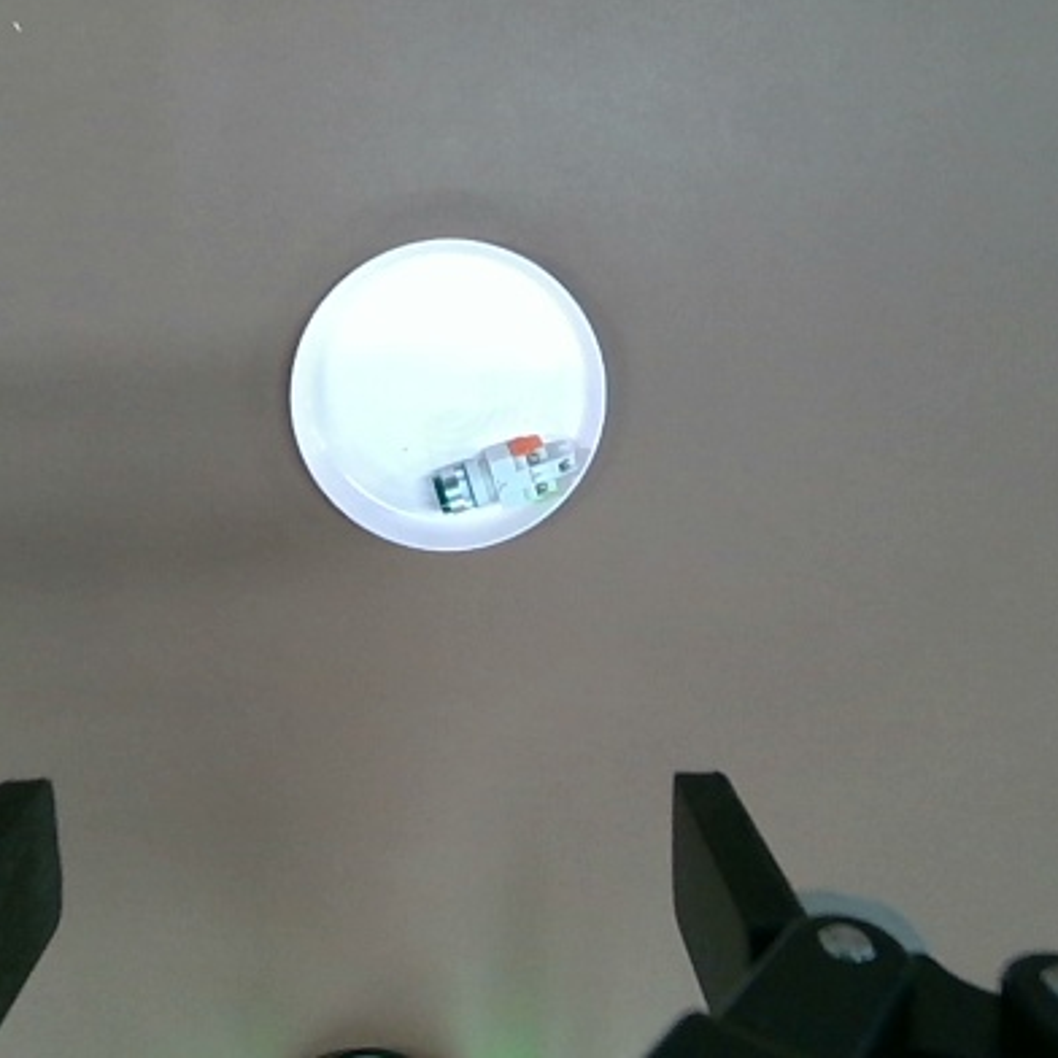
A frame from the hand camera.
Do you know how wide the plate is (cm)? No need to be exact.
=> 19 cm
What's the depth to the plate (cm)? No need to be exact.
=> 63 cm
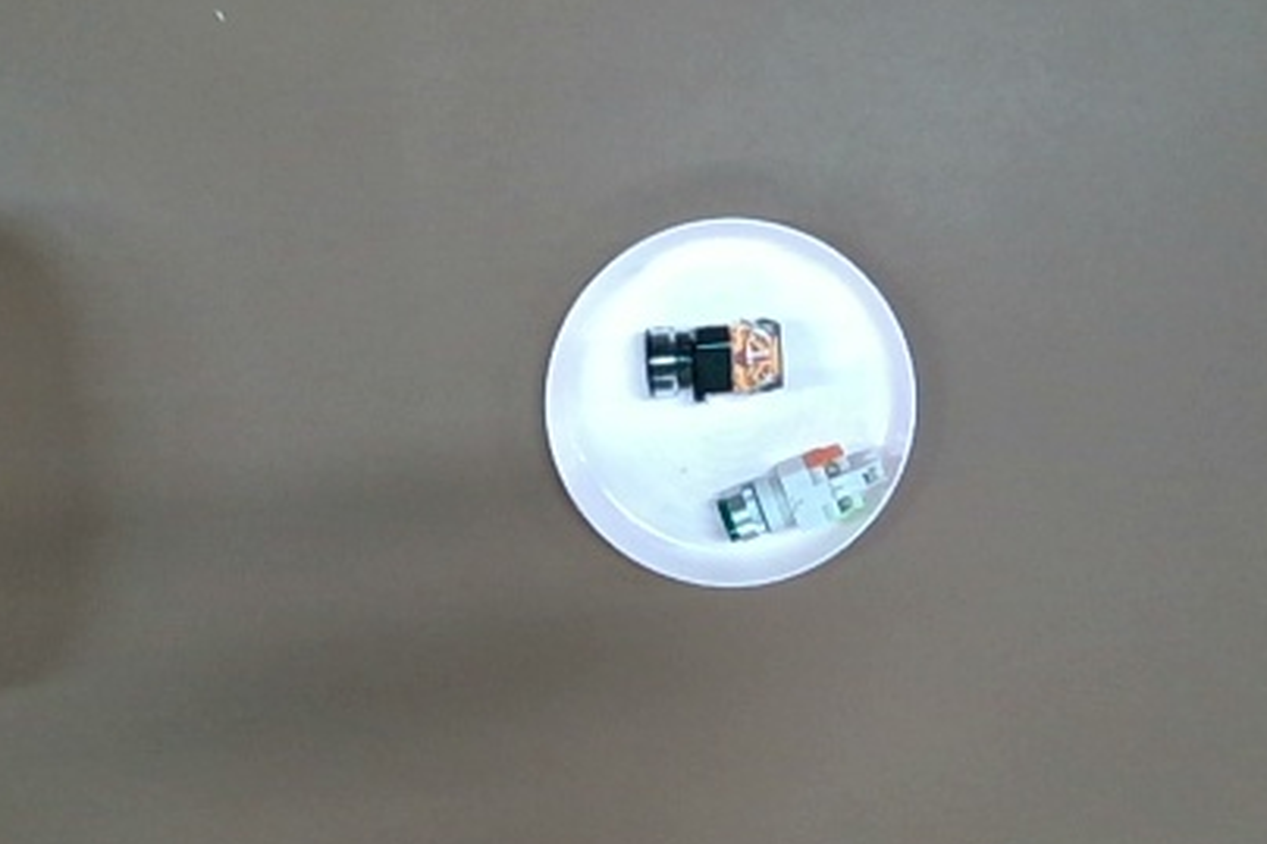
What's the depth to the plate (cm)? No need to be exact.
=> 63 cm
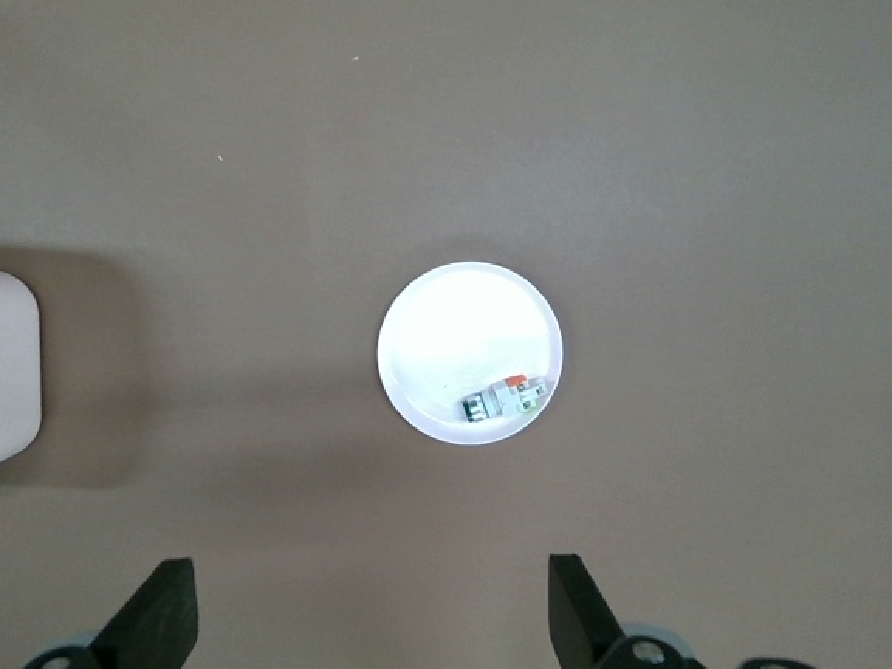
What's the depth to the plate (cm)? No need to be exact.
=> 62 cm
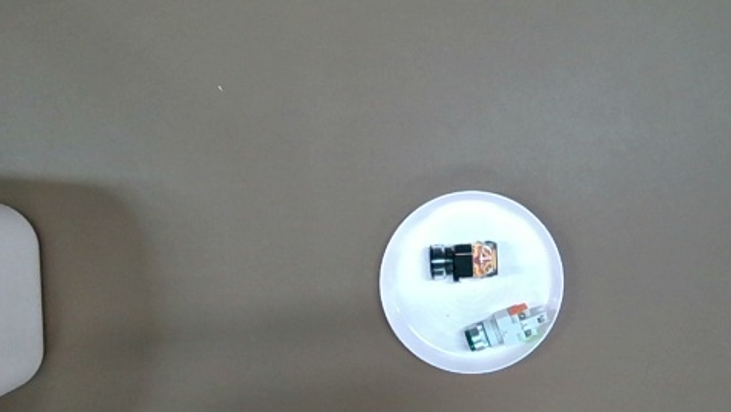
What's the depth to the plate (cm)? No need to be exact.
=> 62 cm
